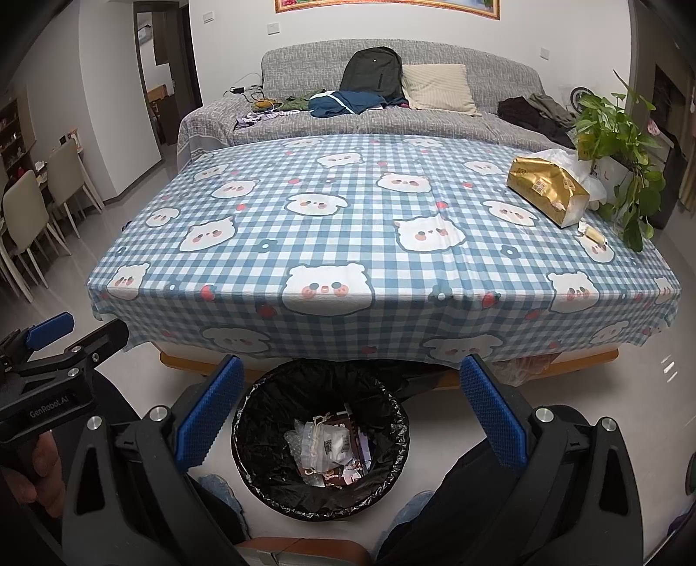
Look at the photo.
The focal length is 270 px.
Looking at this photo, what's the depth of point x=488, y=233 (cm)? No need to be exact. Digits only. 36
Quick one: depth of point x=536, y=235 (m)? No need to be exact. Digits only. 0.35
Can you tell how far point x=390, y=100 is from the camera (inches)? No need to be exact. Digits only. 48
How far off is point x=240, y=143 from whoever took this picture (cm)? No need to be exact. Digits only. 108
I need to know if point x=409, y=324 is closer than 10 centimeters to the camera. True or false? False.
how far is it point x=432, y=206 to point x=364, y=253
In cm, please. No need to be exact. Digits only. 16
